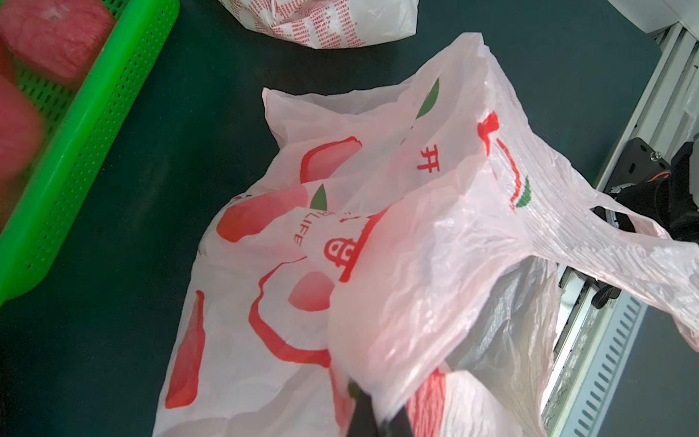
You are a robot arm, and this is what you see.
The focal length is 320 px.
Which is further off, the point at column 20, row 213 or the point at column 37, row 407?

The point at column 37, row 407

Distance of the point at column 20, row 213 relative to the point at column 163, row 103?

15.1 centimeters

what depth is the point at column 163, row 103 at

33.0 centimeters

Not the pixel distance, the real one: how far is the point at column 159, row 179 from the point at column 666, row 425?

61.8 centimeters

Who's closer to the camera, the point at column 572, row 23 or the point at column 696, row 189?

The point at column 696, row 189

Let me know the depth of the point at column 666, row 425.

35.2 centimeters

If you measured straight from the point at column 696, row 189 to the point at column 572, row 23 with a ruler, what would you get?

29.0 centimeters

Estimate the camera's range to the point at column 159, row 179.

32.0 centimeters

